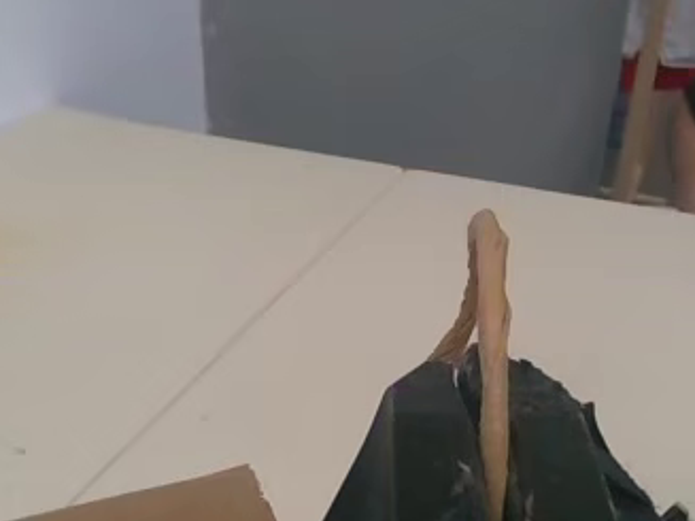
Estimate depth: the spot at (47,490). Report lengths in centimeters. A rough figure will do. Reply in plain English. Measured from the camera, the spot at (47,490) is 37cm away.
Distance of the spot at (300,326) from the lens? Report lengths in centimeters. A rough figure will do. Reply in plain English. From where the picture was taken, the spot at (300,326) is about 50cm away.
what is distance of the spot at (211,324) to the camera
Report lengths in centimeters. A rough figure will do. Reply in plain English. The estimated depth of the spot at (211,324) from the camera is 50cm.
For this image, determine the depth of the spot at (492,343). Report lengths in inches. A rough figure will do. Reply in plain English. The spot at (492,343) is at a depth of 3in.
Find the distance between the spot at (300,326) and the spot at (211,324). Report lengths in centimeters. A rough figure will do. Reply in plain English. The direct distance between the spot at (300,326) and the spot at (211,324) works out to 5cm.
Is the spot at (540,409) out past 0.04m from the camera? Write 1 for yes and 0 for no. 1
